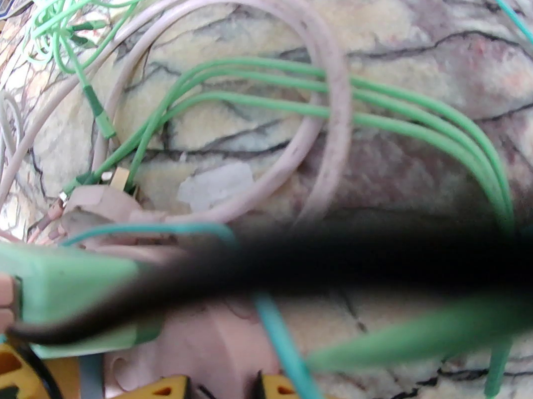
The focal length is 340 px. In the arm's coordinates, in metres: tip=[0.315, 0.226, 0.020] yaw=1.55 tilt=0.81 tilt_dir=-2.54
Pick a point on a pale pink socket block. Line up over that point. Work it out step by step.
Pale pink socket block: pixel (218, 351)
Spot straight below the gripper: (234, 362)
Offset right in the image: about -0.005 m
Offset up in the image: about 0.004 m
Image right, in the arm's axes = (cos(yaw), sin(yaw)) = (cos(1.55), sin(1.55)) = (0.021, 1.000)
Image up, in the arm's axes = (-sin(yaw), cos(yaw)) = (-1.000, 0.021)
Move = offset right * image right + offset up * image up = -0.005 * (0.021, 1.000) + 0.004 * (-1.000, 0.021) = (-0.004, -0.005) m
Target = tip + move = (0.315, 0.226) + (-0.004, -0.005) = (0.311, 0.221) m
Length of the move = sqrt((-0.004)^2 + (-0.005)^2) = 0.006 m
Lined up to begin with (within 0.02 m)? 0.006 < 0.02, so yes
